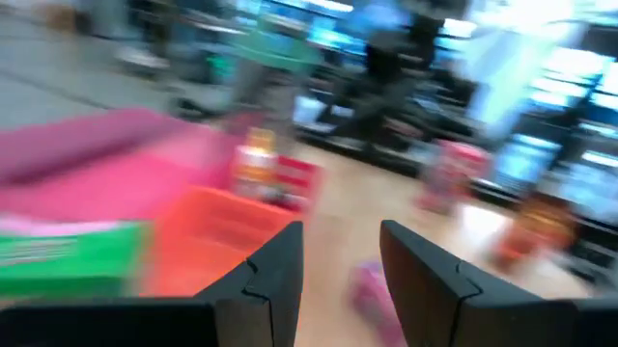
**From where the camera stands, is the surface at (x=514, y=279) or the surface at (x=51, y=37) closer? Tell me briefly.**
The surface at (x=514, y=279) is closer to the camera.

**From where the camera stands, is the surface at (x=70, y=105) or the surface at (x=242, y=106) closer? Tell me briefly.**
The surface at (x=242, y=106) is closer to the camera.

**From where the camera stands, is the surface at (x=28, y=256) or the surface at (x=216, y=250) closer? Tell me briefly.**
The surface at (x=28, y=256) is closer to the camera.

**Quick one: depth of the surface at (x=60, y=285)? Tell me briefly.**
Looks like 0.118 metres.

